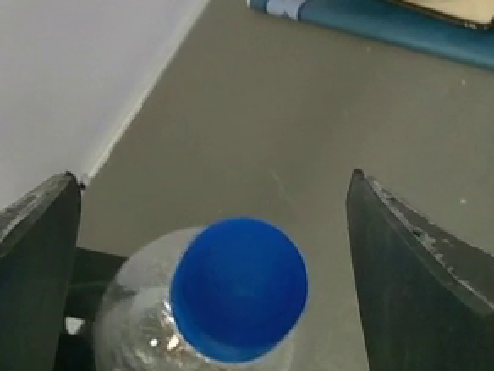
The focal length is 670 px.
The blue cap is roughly 30 millimeters across.
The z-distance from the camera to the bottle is 138 millimeters.
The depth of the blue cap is 140 millimeters.
